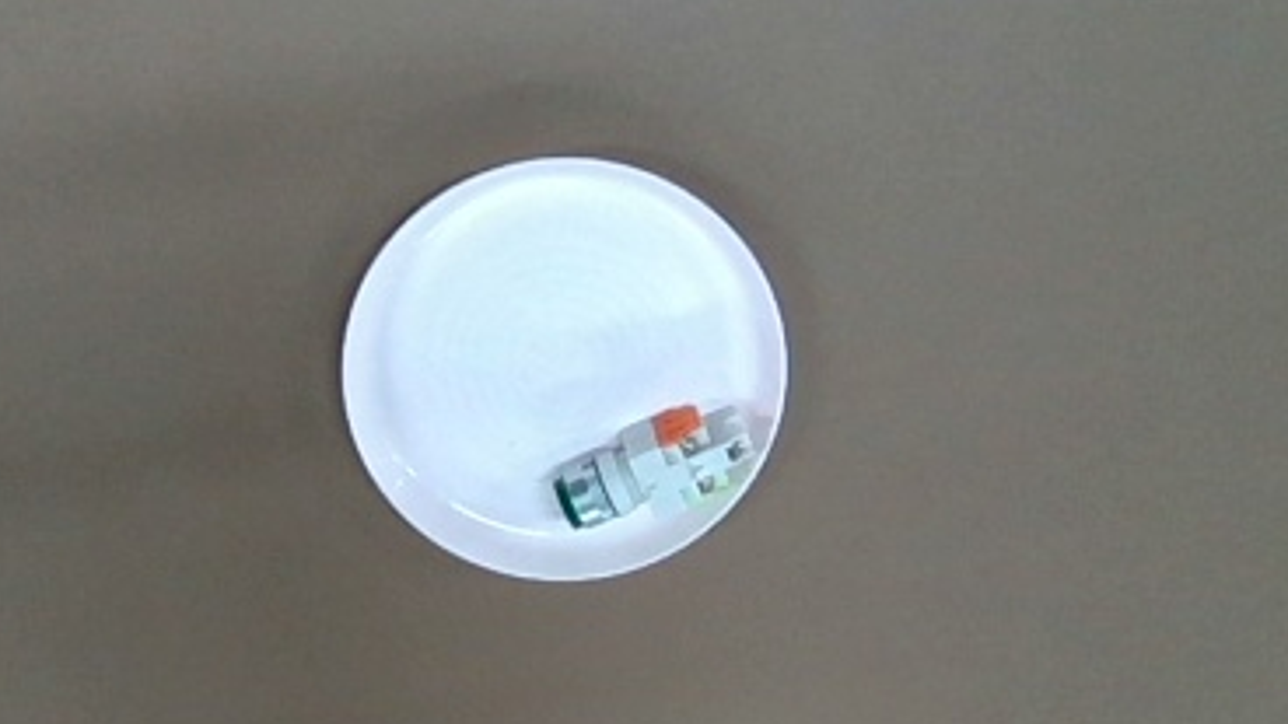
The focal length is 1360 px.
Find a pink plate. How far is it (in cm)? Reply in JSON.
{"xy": [519, 337], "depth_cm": 57.5}
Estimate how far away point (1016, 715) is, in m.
0.619
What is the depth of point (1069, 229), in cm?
55.5
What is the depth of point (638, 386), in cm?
57.9
